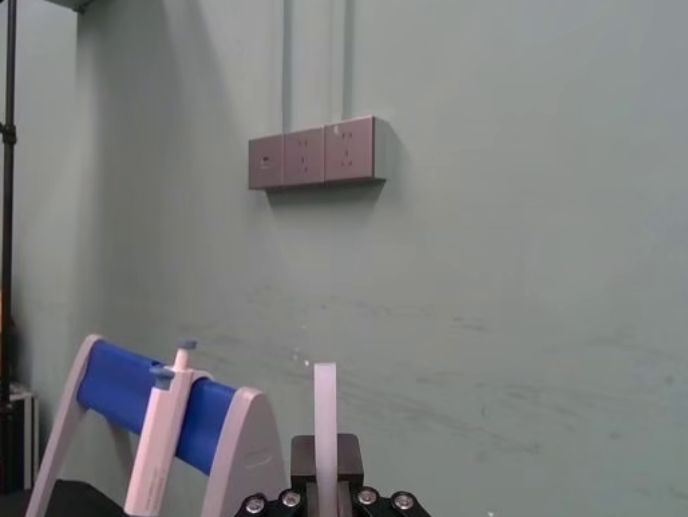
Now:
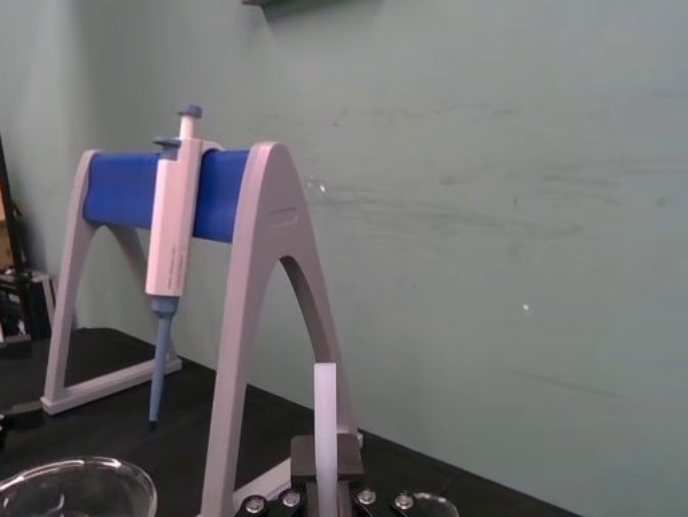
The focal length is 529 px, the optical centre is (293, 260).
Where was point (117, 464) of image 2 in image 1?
out of view
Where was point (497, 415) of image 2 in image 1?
out of view
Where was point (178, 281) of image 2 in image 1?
[156, 503]
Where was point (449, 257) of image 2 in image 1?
[420, 451]
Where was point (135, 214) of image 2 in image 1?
[127, 414]
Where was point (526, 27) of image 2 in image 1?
[494, 259]
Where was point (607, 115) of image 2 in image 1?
[563, 349]
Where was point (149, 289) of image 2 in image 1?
[128, 509]
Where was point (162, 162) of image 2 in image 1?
[155, 391]
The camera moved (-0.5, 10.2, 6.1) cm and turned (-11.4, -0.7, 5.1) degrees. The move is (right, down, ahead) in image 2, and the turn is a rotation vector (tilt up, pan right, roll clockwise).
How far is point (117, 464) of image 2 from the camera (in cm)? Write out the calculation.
Match in image 1: out of view, so can't triangulate
Depth by eye ≈ 26.5 cm
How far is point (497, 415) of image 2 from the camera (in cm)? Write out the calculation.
Match in image 1: out of view, so can't triangulate
Depth by eye ≈ 69.4 cm
